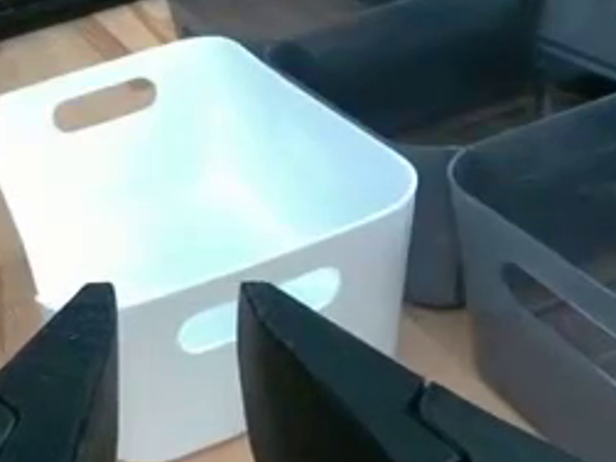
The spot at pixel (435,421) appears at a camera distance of 72 mm.
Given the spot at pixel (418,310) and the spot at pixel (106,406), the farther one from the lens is the spot at pixel (418,310).
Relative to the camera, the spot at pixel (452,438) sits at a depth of 70 mm.
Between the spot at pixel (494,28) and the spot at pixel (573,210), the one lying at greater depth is the spot at pixel (494,28).
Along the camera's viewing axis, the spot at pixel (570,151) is 317 mm out.
